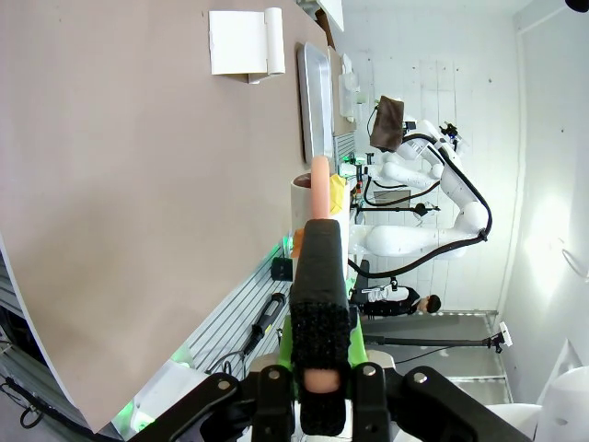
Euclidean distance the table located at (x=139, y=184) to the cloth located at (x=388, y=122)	83.0 cm
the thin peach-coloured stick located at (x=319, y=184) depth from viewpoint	19.1 cm
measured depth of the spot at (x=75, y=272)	24.5 cm
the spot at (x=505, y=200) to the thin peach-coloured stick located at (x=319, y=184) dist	412.6 cm
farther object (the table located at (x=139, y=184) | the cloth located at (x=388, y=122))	The cloth
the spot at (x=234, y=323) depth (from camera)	81.3 cm
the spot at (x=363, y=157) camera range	298.8 cm
